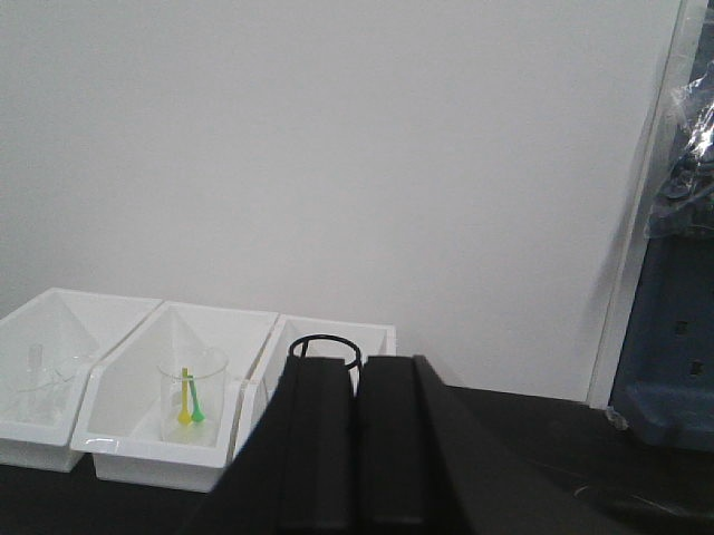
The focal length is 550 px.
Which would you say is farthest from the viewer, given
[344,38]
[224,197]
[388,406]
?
[224,197]

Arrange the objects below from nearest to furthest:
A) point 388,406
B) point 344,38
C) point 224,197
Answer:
point 388,406 → point 344,38 → point 224,197

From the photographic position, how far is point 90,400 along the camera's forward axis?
1.811ft

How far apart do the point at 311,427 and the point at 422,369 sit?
29mm

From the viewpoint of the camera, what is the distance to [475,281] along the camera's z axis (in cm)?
75.9

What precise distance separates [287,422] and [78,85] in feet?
2.491

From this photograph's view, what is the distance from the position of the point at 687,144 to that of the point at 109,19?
702mm

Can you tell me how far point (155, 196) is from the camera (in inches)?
29.80

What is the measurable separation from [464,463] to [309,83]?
0.671 meters

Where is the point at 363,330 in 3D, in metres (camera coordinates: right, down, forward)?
(0.009, 0.103, 0.719)

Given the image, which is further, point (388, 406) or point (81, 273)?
point (81, 273)

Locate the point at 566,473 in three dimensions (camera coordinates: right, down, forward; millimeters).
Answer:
(243, 257, 646)

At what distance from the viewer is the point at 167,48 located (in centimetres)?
69.9

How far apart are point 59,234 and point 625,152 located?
765 millimetres

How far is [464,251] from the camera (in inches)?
29.44

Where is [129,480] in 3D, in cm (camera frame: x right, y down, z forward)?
(-23.1, 23.4, 56.8)

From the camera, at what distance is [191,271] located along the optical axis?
78.6cm

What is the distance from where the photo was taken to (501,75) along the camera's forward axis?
0.679 metres

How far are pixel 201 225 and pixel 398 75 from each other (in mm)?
333

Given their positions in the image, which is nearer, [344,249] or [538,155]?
[538,155]

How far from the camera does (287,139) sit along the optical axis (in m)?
0.721

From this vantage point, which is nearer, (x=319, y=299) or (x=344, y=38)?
(x=344, y=38)

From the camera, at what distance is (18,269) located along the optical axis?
80.4 cm
